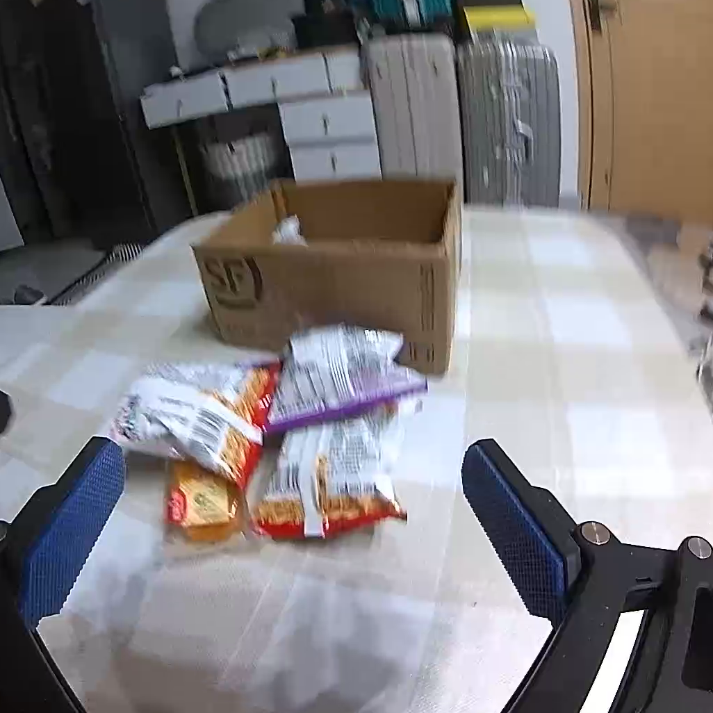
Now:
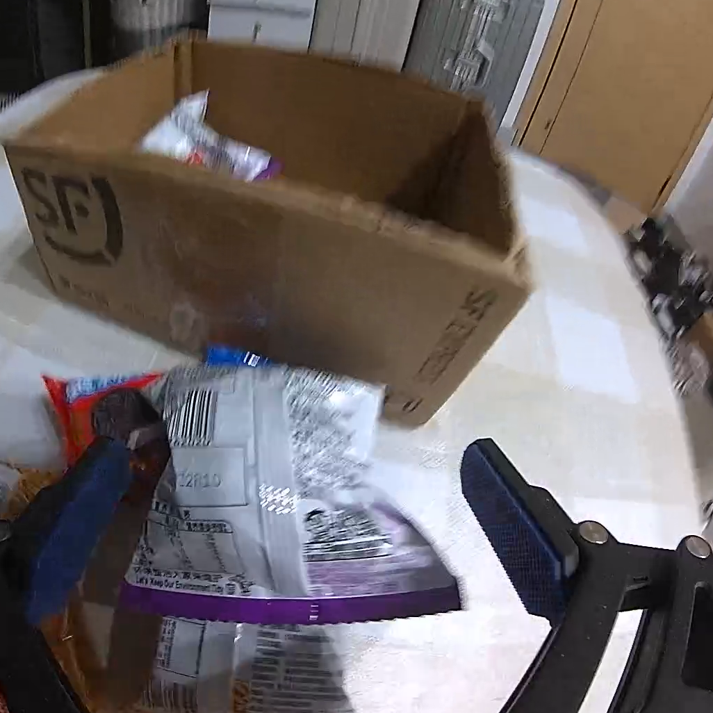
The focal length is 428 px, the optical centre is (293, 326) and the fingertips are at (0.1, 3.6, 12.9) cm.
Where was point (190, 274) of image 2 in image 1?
[298, 298]
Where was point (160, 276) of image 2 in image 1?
[283, 304]
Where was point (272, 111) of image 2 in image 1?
[339, 221]
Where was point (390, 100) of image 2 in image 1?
[406, 198]
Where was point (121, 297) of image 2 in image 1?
[262, 324]
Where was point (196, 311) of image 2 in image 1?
[303, 320]
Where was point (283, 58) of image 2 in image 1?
[339, 188]
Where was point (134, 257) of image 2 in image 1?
[269, 297]
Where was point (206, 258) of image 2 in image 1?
[305, 287]
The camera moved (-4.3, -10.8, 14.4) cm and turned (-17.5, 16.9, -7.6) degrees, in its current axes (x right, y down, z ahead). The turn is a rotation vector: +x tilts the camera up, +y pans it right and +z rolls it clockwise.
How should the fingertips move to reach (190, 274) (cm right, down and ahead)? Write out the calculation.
In image 1: (298, 298)
Lens distortion: small
Corrected for the turn = (298, 298) rotated by (17.5, -16.9, 7.6) degrees = (177, 147)
Disparity in y = 147 - 274 = -127 px
Pixels from centre = 147 - 326 = -179 px
Depth = (focal length * move down - pixels from centre * move ahead) / disparity = (428 * (-10.8) - (-179) * 14.4) / (-127) = (-4622.4 - (-2577.6)) / (-127) = -2044.8 / (-127) = 16.1 cm
Right of the camera = (x - centre x) * depth / focal length = (190 - 293) * 16.1 / 428 = -3.9 cm
Down from the camera = (y - centre y) * depth / focal length = (274 - 326) * 16.1 / 428 = -2.0 cm
Offset = (right, down, depth) - fingertips = (-3.9, -2.0, 16.1) - (0.1, 3.6, 12.9) = (-4.0, -5.6, 3.2) cm
Between the fingers? no
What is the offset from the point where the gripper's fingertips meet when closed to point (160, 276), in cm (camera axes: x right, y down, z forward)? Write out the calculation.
In image 1: (283, 304)
Lens distortion: small
Corrected for the turn = (283, 304) rotated by (17.5, -16.9, 7.6) degrees = (159, 150)
Disparity in y = 150 - 276 = -126 px
Pixels from centre = 150 - 326 = -176 px
Depth = (focal length * move down - pixels from centre * move ahead) / disparity = (428 * (-10.8) - (-176) * 14.4) / (-126) = (-4622.4 - (-2534.4)) / (-126) = -2088 / (-126) = 16.6 cm
Right of the camera ~ -5.4 cm
Down from the camera ~ -2.0 cm
Offset = (right, down, depth) - fingertips = (-5.4, -2.0, 16.6) - (0.1, 3.6, 12.9) = (-5.5, -5.6, 3.7) cm
Between the fingers? no
